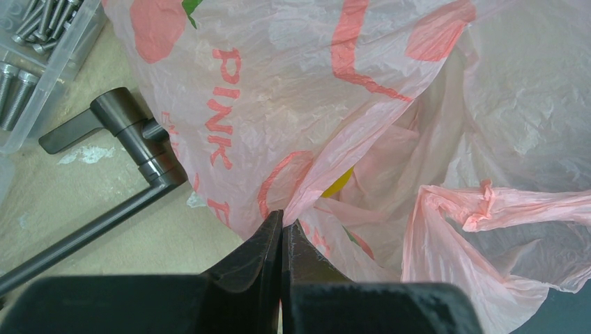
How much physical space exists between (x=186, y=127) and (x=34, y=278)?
21.2 centimetres

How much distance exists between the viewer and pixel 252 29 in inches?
4.76

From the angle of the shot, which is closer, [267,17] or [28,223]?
[267,17]

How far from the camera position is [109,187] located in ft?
0.824

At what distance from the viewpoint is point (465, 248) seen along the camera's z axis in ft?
0.531

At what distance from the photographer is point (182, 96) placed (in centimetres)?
14.5

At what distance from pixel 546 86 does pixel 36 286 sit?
0.969 feet

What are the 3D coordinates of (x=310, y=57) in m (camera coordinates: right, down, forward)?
(0.004, -0.043, 0.115)

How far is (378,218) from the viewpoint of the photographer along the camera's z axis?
0.273m

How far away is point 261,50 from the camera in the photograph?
0.123 metres

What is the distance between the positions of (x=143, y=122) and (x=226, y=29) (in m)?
0.145

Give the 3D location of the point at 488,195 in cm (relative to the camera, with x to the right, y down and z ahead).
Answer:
(10.8, 1.5, 17.0)

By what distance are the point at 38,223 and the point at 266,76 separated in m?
0.245

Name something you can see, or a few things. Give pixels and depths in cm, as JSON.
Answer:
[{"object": "thin translucent pink plastic bag", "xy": [293, 104], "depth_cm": 12.7}, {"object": "dark metal crank handle", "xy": [132, 139], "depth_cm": 23.1}]

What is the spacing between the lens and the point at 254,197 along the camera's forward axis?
0.144 metres

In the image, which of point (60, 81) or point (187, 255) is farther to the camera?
point (187, 255)

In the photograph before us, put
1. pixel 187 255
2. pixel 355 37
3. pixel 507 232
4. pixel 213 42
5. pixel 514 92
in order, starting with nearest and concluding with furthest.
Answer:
pixel 355 37 → pixel 213 42 → pixel 507 232 → pixel 514 92 → pixel 187 255

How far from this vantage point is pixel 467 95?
0.250 meters
